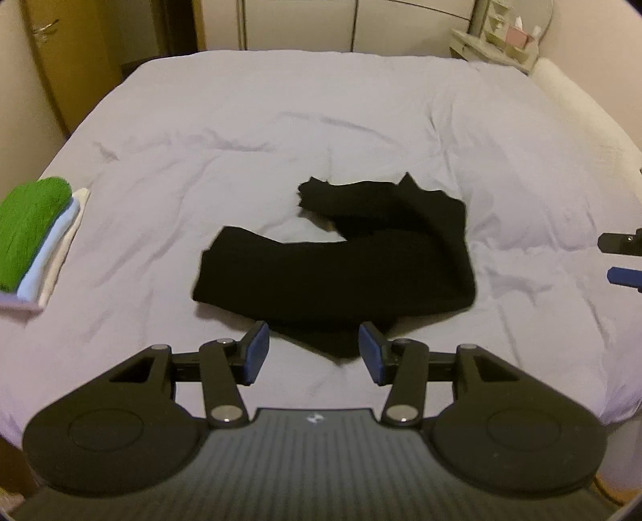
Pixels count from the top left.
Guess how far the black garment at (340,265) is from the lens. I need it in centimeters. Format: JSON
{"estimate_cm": 44.5}
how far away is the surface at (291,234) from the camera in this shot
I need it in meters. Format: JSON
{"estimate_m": 0.481}
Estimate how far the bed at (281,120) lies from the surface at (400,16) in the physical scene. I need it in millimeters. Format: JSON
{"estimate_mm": 1543}
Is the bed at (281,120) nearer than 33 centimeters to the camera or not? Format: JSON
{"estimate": false}
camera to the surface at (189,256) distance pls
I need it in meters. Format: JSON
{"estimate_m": 0.439}
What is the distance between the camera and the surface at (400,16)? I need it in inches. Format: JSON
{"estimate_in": 54.1}
